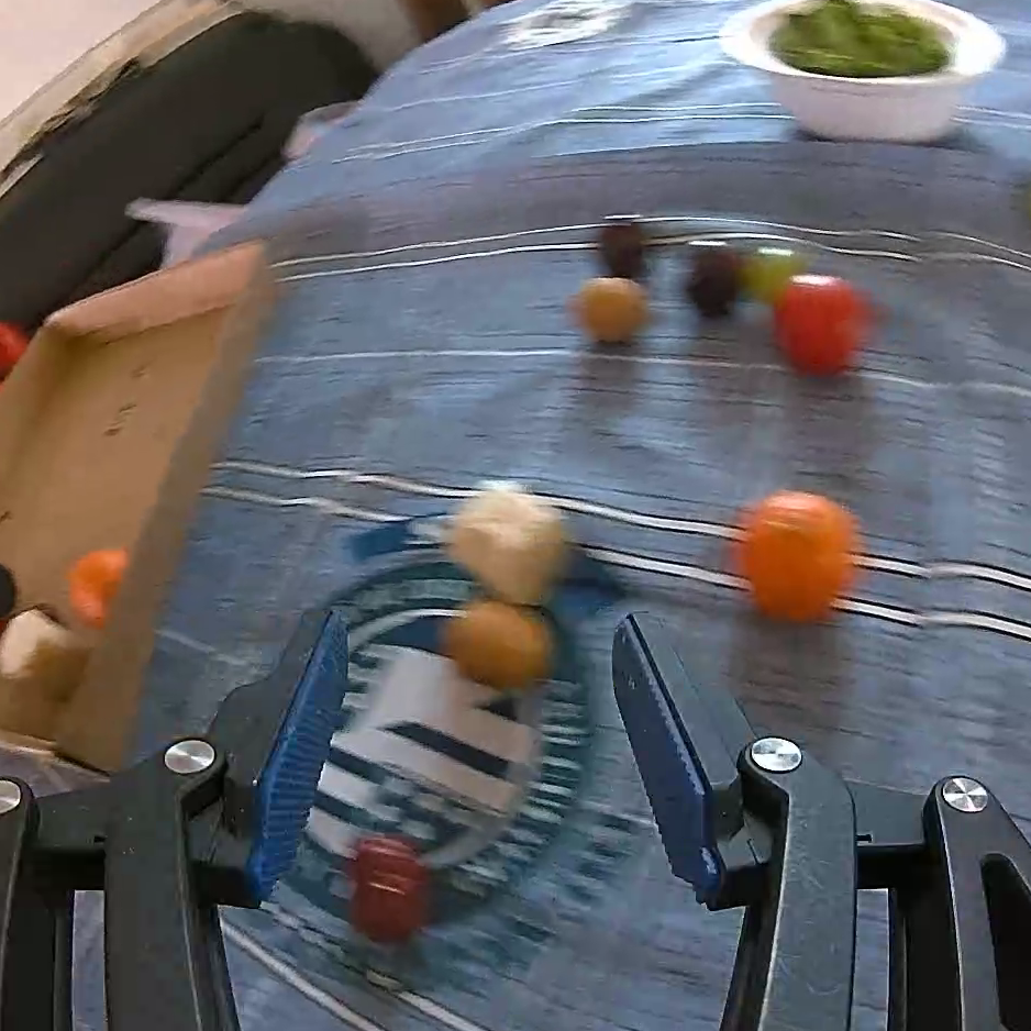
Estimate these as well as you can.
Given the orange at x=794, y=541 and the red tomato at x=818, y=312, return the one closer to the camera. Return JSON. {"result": "orange"}
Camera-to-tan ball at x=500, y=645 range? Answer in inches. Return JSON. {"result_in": 7}
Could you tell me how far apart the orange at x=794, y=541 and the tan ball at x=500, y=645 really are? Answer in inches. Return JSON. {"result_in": 3}
